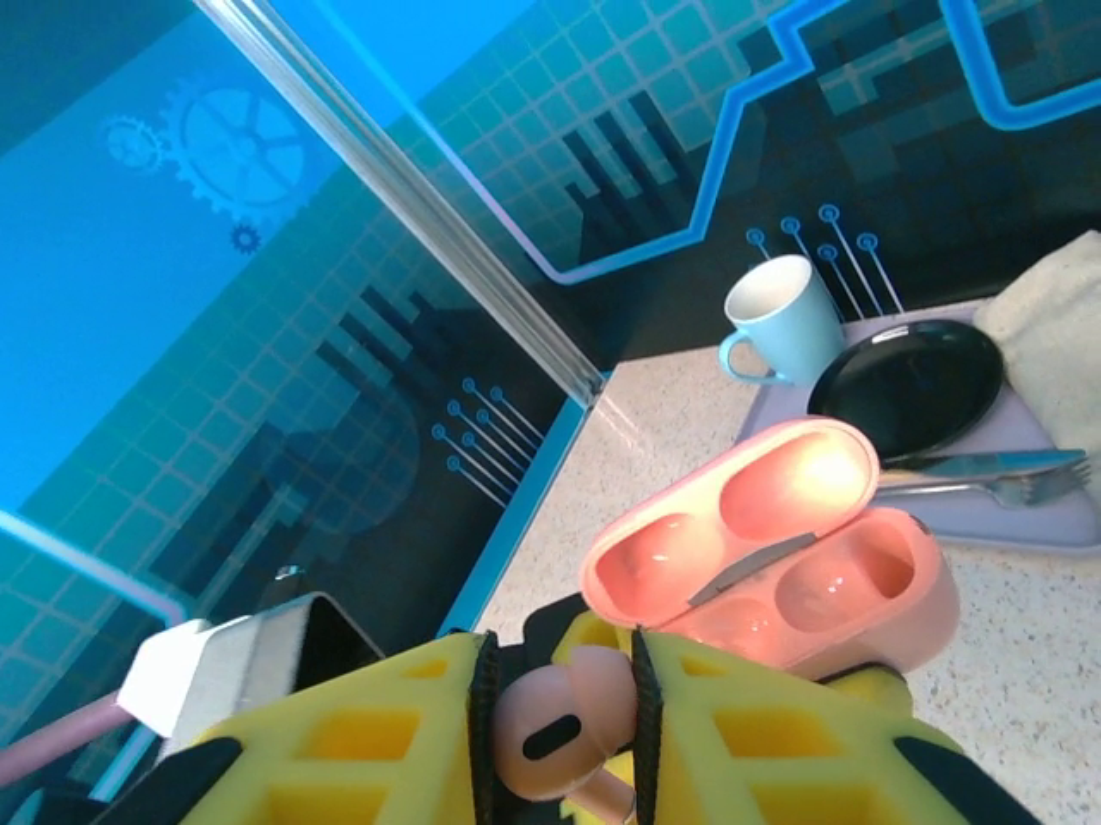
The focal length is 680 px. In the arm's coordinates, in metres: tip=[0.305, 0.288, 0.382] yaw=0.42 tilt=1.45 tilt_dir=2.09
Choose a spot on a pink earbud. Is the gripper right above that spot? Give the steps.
Pink earbud: at (554, 705)
Spot straight below the gripper: (562, 669)
Error right in the image ≈ 0.000 m
Error up in the image ≈ -0.007 m
Image right, in the arm's axes = (cos(yaw), sin(yaw)) = (cos(0.42), sin(0.42)) = (0.913, 0.408)
Image up, in the arm's axes = (-sin(yaw), cos(yaw)) = (-0.408, 0.913)
Move = error right × image right + error up × image up = 0.000 × (0.913, 0.408) + (-0.007) × (-0.408, 0.913) = (0.003, -0.006) m
Goal = tip + move = (0.305, 0.288) + (0.003, -0.006) = (0.308, 0.282) m
Length of the move = √(0.003² + (-0.006)²) = 0.007 m
Lined up (within 0.02 m)? 0.007 < 0.02, so yes
